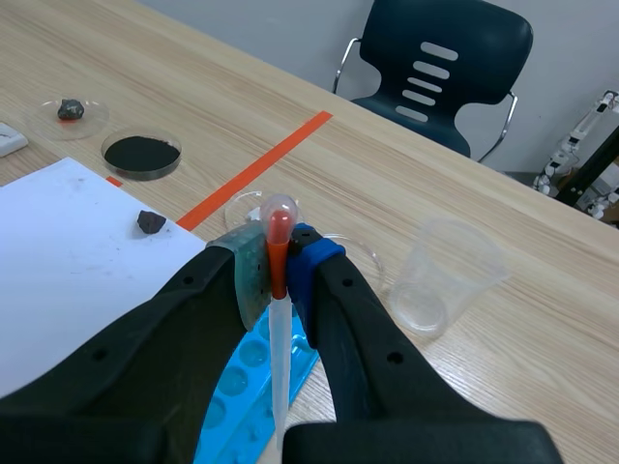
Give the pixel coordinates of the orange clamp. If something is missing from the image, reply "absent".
absent
From where this photo was taken, how far away is point x=88, y=334?
About 306 millimeters from the camera.
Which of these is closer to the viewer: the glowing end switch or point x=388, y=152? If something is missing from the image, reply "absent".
absent
Checking: how far is point x=478, y=43 from my camera right now?
Roughly 1020 millimeters from the viewpoint.
Locate the dropper and estimate the distance from the camera (millimetres). If something is missing from the image, reply "absent".
x=279, y=320, 130 millimeters
Find a blue tube rack. Give the pixel, then the depth in millimetres. If something is missing from the image, reply "absent".
x=250, y=382, 237 millimeters
